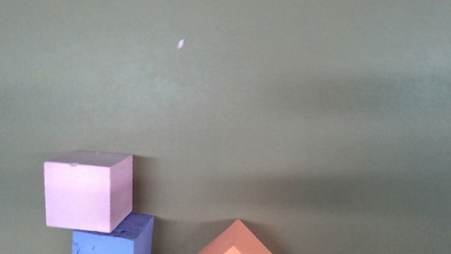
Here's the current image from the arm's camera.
To fit around the pink block at pixel (88, 184), the fingers should spread 3 in.
